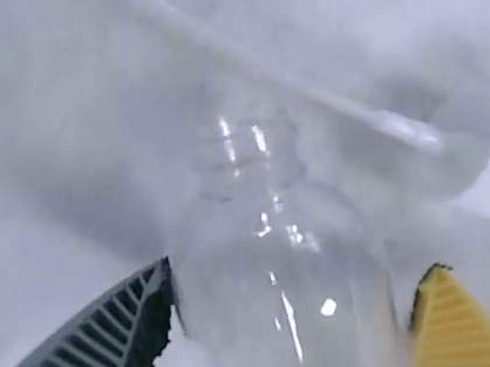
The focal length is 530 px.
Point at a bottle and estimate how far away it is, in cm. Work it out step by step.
Pixel: (281, 285)
Edge pixels: (177, 296), (385, 269)
Size in pixels = √((385 − 177)² + (296 − 269)²) = 210 px
Physical size ≈ 5.0 cm
Depth = focal length × physical size / size in pixels = 530 × 5.0 / 210 = 12.6 cm
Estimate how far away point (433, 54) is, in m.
0.114
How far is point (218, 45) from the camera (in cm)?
11.2
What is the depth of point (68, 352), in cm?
9.2
